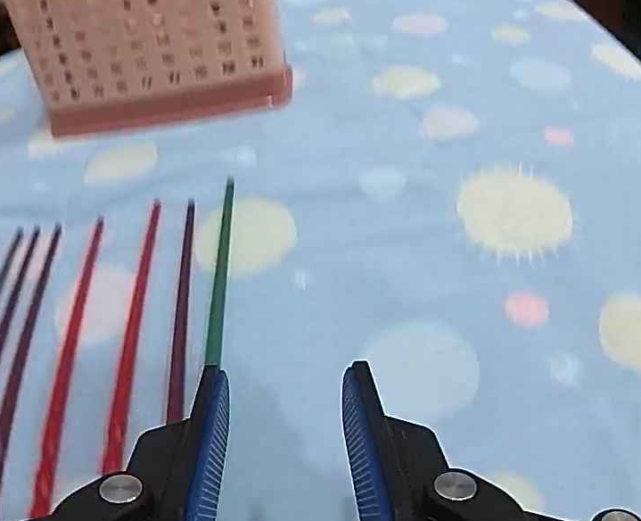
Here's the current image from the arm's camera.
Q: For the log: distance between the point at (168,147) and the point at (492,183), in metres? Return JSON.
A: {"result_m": 0.203}
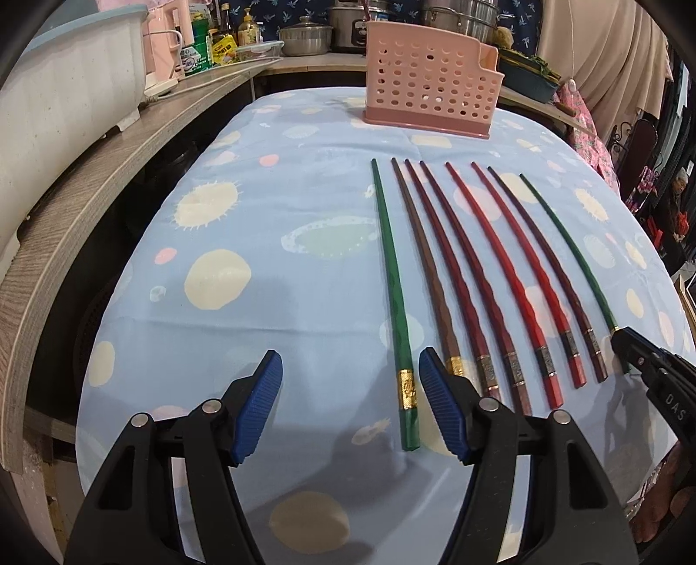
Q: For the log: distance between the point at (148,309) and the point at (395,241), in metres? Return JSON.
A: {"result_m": 0.178}
